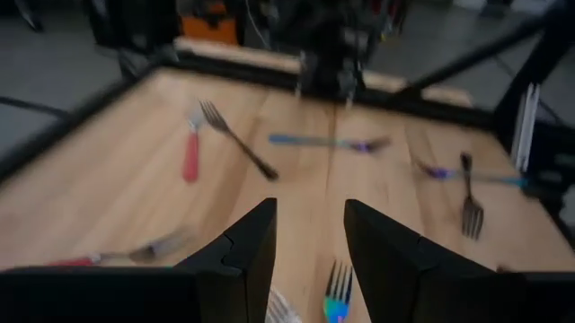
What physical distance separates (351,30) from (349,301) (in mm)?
328

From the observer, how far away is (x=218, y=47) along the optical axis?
746 millimetres

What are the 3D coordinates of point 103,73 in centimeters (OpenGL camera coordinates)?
(-148.6, 73.1, -230.8)

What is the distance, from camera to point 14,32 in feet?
8.668

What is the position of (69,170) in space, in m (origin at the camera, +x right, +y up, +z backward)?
(-0.288, -0.009, -0.378)

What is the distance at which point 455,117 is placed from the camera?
1.978 ft

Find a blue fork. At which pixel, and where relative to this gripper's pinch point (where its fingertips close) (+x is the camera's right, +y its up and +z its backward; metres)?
(337, 301), offset (0.036, -0.113, -0.170)

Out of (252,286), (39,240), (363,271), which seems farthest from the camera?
(39,240)

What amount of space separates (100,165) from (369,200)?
0.373 m

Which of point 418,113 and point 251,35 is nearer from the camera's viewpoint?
point 418,113

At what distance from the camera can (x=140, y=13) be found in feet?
7.924

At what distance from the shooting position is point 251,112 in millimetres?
541

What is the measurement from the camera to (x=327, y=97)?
61.1cm

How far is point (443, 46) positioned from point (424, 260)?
4.203 meters

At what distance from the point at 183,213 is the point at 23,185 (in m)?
0.200

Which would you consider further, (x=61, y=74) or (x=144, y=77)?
(x=61, y=74)

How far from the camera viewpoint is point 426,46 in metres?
3.475

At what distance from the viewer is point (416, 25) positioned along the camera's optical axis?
160.18 inches
